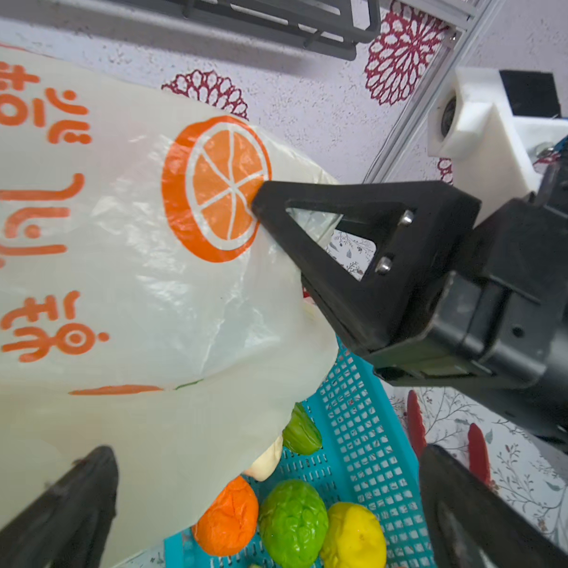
Prompt: How far does the camera sit from the orange at (x=217, y=160) (inches)? No need to be exact. Digits only.
Response: 5

Prompt: What's the straight distance from the orange at (x=217, y=160) over to the teal basket at (x=362, y=470) (inches)? No need to be exact. Digits only.
Response: 16

Prompt: Find the depth of the teal basket. (Unit: inches) No need to be exact. Digits only.
Response: 16

